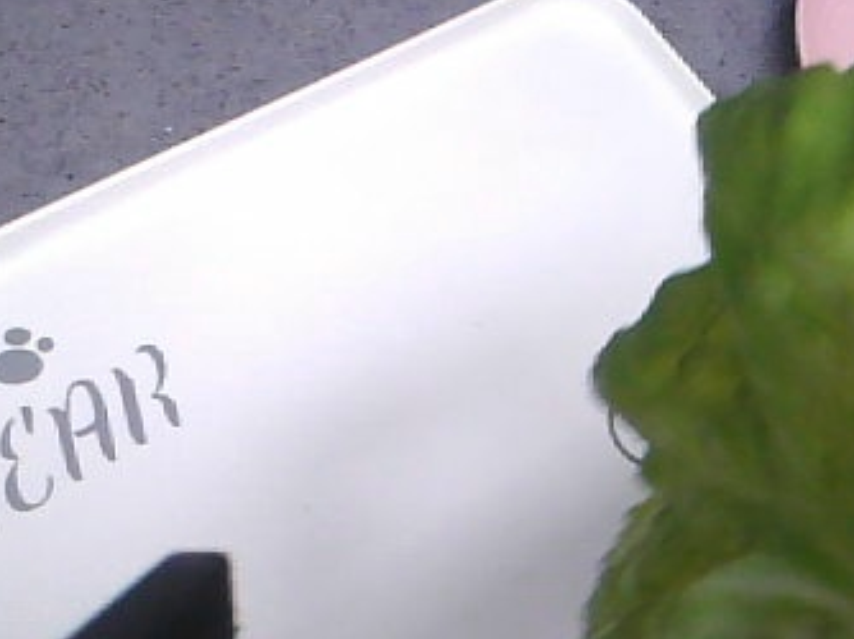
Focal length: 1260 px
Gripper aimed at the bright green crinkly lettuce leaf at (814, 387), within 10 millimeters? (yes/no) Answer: no
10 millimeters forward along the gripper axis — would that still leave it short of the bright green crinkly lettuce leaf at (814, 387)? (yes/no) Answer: yes
